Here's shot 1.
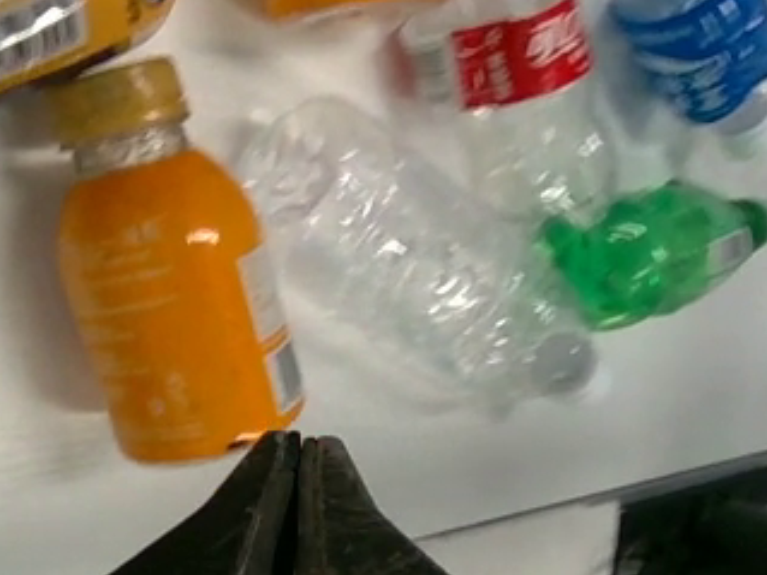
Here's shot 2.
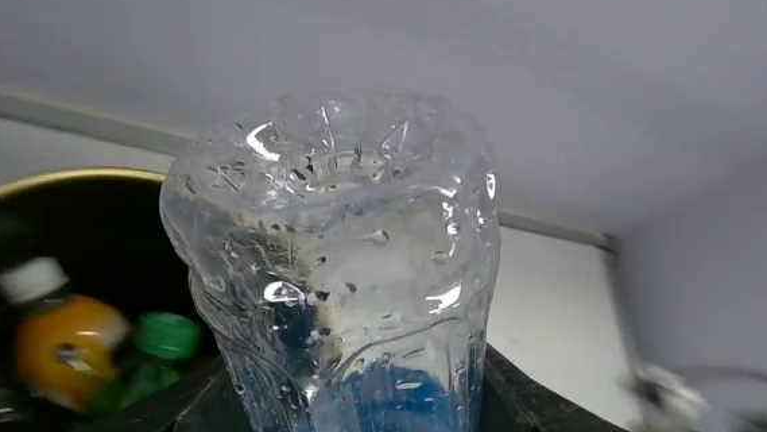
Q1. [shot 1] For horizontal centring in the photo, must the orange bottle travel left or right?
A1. Right.

